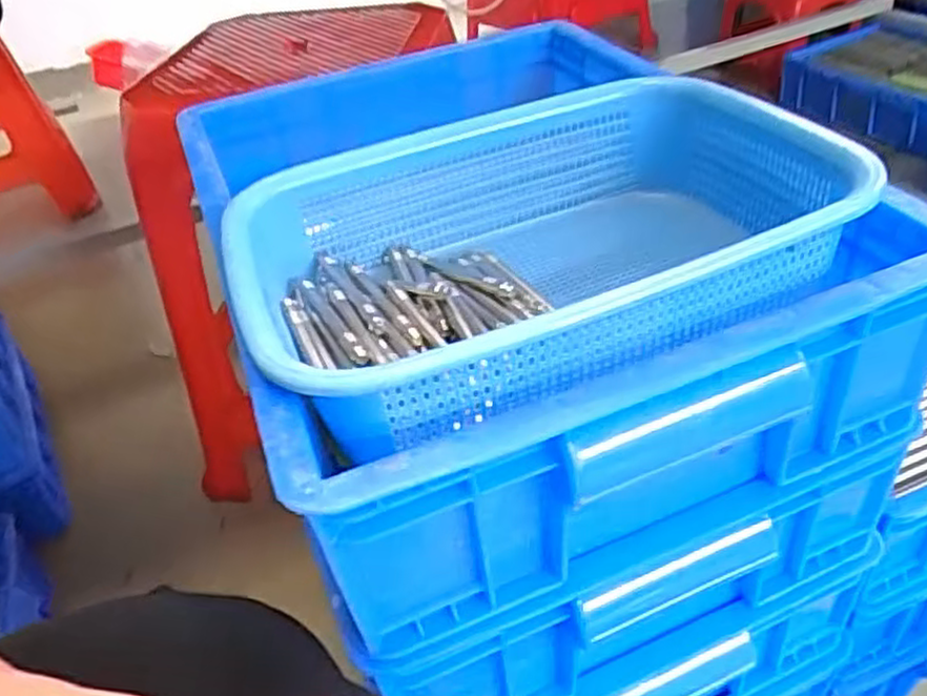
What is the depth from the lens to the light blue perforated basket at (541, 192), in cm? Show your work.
Edge pixels: (262, 375), (869, 150)
True size across the line of sight ≈ 32.9 cm
Size in pixels = √((869 - 262)² + (375 - 150)²) = 647 px
Focal length ≈ 770 px
Distance = focal length × true size / size in pixels = 770 × 32.9 / 647 = 39.2 cm
